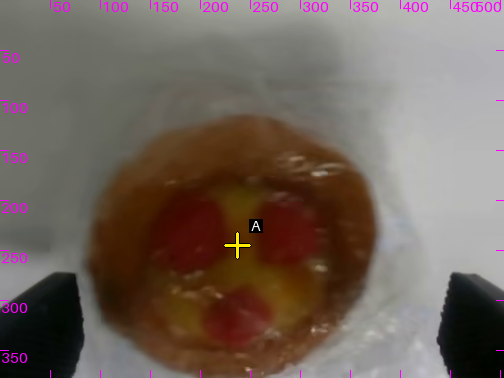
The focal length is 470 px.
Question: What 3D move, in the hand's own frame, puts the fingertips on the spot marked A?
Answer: 0.8cm left; 1.7cm up; 0.5cm forward

